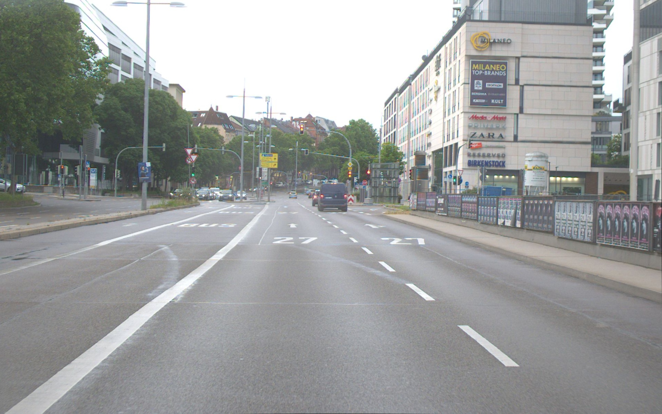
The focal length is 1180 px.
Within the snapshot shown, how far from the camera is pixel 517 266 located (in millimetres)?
25153

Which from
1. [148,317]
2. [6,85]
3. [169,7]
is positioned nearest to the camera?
[148,317]

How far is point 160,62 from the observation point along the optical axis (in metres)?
71.0

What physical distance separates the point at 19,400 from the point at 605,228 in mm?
18676

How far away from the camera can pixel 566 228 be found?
29.1 meters

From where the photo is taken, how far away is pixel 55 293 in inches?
690

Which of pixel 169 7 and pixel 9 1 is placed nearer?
pixel 169 7

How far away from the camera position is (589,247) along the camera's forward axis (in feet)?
88.0

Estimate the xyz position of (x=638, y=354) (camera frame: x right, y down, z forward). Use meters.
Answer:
(2.96, 1.44, 11.30)

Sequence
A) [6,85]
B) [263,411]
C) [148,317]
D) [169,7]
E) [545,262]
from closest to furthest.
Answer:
[263,411] < [148,317] < [545,262] < [169,7] < [6,85]

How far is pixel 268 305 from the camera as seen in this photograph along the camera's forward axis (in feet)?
52.4

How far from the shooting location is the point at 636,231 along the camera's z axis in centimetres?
2289

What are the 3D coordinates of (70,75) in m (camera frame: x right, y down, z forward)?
(-17.36, -8.47, 79.33)

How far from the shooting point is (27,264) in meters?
23.8

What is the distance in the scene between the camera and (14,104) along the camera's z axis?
252 ft

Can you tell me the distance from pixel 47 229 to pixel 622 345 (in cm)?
2950

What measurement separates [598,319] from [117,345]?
6.35 m

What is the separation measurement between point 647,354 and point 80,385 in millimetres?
5369

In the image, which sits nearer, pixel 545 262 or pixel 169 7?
pixel 545 262

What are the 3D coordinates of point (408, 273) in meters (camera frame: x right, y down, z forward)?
(1.50, 1.32, 22.44)

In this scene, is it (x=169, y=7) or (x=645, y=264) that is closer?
(x=645, y=264)

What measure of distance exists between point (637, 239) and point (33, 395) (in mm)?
16318

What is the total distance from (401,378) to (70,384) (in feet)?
8.76
